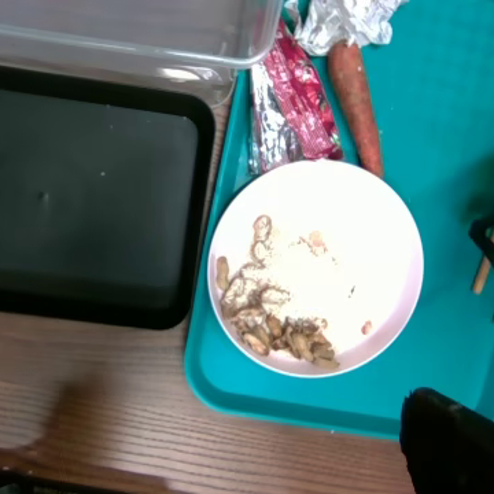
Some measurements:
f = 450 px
to get centred horizontally in the frame, the white plate located at (323,196) needs to go left.
To place the silvery wrapper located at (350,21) at the black tray located at (30,172), the robot would have to move it horizontally to the left in the image.
The silvery wrapper, as compared with the teal tray located at (457,76), is found further to the left in the image.
Vertical direction of the teal tray located at (457,76) from the black tray located at (30,172) in the frame: up
Vertical direction in the photo, the white plate located at (323,196) to the teal tray located at (457,76): up.
